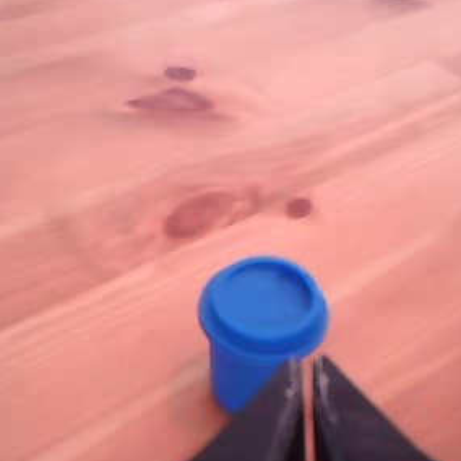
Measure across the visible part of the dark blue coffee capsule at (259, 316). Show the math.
Actual size ≈ 3.7 cm
Endpoints: (210, 358), (311, 274)
Apparent size = √((311 - 210)² + (358 - 274)²) = 131 px
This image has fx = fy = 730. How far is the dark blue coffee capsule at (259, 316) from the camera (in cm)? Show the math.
Distance = focal length · actual size / apparent size = 730 · 3.7 / 131 = 20.6 cm
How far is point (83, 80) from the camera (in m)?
0.350
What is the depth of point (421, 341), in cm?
25.5
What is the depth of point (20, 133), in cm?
31.2
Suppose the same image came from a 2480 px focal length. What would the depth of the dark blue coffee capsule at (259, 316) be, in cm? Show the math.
Distance = focal length · actual size / apparent size = 2480 · 3.7 / 131 = 70.0 cm
